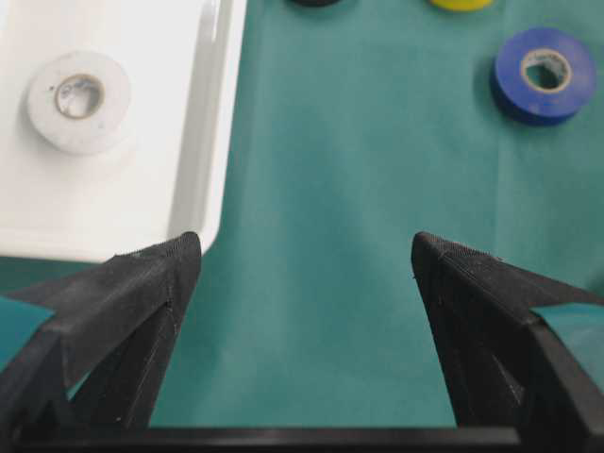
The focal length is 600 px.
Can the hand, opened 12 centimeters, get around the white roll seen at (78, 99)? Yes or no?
yes
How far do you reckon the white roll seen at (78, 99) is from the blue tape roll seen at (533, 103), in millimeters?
341 millimeters
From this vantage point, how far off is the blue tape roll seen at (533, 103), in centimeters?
44.3 centimeters
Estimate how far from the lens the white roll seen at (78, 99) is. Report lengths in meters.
0.452 meters
